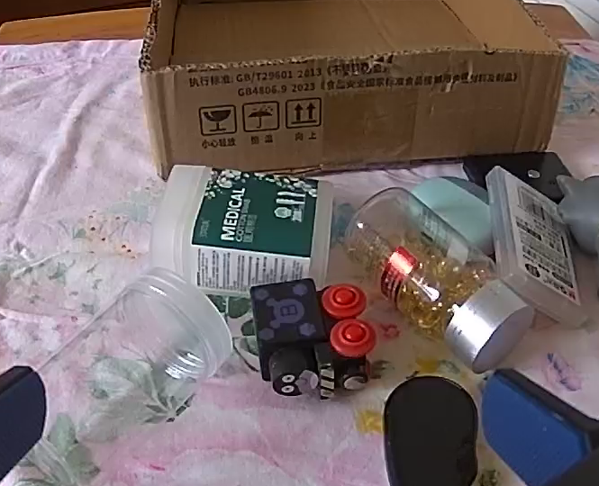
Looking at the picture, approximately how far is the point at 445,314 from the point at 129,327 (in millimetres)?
147

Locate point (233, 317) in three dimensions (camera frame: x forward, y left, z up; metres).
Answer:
(0.321, 0.031, -0.036)

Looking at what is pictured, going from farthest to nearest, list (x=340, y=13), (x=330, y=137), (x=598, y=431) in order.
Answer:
(x=340, y=13) → (x=330, y=137) → (x=598, y=431)

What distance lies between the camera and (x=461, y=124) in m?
0.392

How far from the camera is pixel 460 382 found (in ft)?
0.967

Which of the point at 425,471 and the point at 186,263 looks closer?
the point at 425,471

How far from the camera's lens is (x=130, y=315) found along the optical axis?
0.318 m

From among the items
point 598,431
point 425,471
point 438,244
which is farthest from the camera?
point 438,244

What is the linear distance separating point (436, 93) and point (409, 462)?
0.213m

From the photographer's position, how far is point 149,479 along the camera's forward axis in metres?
0.256

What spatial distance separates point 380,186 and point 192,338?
0.498ft

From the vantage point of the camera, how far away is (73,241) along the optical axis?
351 millimetres

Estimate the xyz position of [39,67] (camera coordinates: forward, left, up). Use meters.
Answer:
(0.494, 0.207, 0.140)

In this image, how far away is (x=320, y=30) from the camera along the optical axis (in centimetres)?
52.0

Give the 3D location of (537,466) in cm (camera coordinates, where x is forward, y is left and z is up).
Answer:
(11.8, -4.6, -4.3)

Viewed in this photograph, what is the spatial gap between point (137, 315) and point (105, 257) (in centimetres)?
4.6

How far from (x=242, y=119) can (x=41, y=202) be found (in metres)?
0.129

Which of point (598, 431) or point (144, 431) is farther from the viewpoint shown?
point (144, 431)

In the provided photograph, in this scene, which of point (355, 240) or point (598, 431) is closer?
point (598, 431)

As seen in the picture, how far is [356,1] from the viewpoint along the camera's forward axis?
0.568m

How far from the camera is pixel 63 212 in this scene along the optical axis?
37.1cm

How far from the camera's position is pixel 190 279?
31.3cm

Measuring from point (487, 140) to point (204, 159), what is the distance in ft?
0.569
